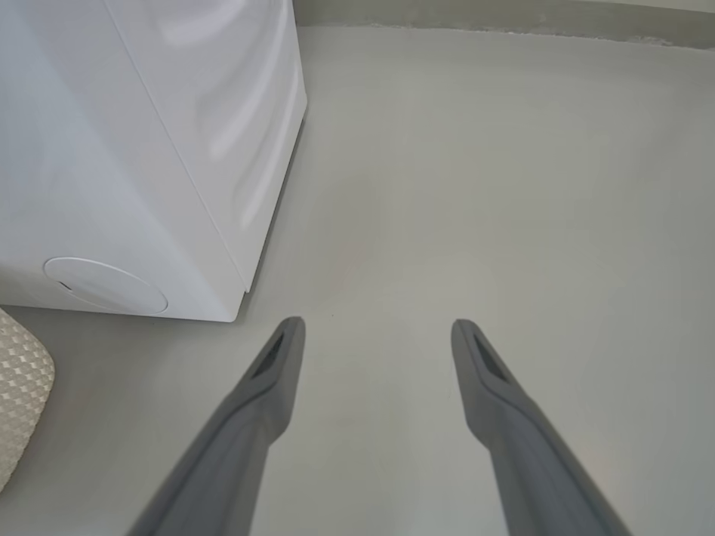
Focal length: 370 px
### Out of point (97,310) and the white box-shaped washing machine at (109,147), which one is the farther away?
Point (97,310)

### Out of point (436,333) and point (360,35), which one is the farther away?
Point (360,35)

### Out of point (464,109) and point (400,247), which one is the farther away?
Point (464,109)

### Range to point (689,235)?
0.416m

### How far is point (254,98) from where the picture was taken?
0.367m

